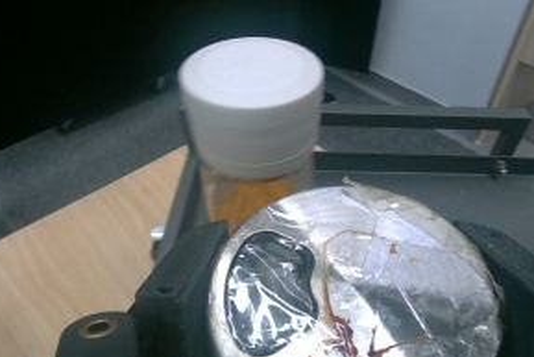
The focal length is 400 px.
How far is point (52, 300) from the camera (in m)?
0.42
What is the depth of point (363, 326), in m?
0.07
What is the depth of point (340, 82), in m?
1.83
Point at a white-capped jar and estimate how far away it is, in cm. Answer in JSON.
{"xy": [252, 119], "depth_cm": 14.8}
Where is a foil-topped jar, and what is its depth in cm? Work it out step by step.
Position in the image: (355, 309)
Edge pixels: (209, 314), (499, 314)
Apparent size = 499 − 209 = 290 px
Real size ≈ 5.4 cm
Distance from the camera = focal length × real size ÷ apparent size = 400 × 5.4 ÷ 290 = 7.4 cm
